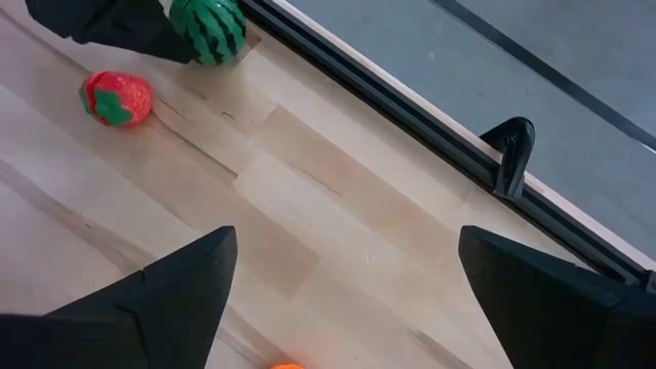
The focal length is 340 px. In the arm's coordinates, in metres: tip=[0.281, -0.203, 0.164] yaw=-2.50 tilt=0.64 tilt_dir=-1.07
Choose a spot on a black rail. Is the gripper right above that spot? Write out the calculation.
Black rail: pixel (411, 103)
Going straight down, the gripper lands at: (317, 263)
Error right in the picture: about 0.084 m
Error up in the picture: about 0.144 m
Picture right, in the arm's axes = (cos(yaw), sin(yaw)) = (cos(-2.50), sin(-2.50)) = (-0.801, -0.598)
Picture up, in the arm's axes = (-sin(yaw), cos(yaw)) = (0.598, -0.801)
Move = error right * picture right + error up * picture up = 0.084 * (-0.801, -0.598) + 0.144 * (0.598, -0.801) = (0.019, -0.166) m
New position = tip + move = (0.281, -0.203) + (0.019, -0.166) = (0.300, -0.369) m
Length of the move = sqrt(0.019^2 + (-0.166)^2) = 0.167 m
Lined up (within 0.02 m)? 0.167 >= 0.02, so no
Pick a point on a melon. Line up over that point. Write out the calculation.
Melon: pixel (208, 29)
Going straight down, the gripper lands at: (317, 263)
Error right in the picture: about -0.091 m
Error up in the picture: about 0.172 m
Picture right, in the arm's axes = (cos(yaw), sin(yaw)) = (cos(-2.50), sin(-2.50)) = (-0.801, -0.598)
Picture up, in the arm's axes = (-sin(yaw), cos(yaw)) = (0.598, -0.801)
Move = error right * picture right + error up * picture up = -0.091 * (-0.801, -0.598) + 0.172 * (0.598, -0.801) = (0.176, -0.083) m
New position = tip + move = (0.281, -0.203) + (0.176, -0.083) = (0.457, -0.286) m
Length of the move = sqrt(0.176^2 + (-0.083)^2) = 0.195 m
Lined up already (within 0.02 m)? 0.195 >= 0.02, so no
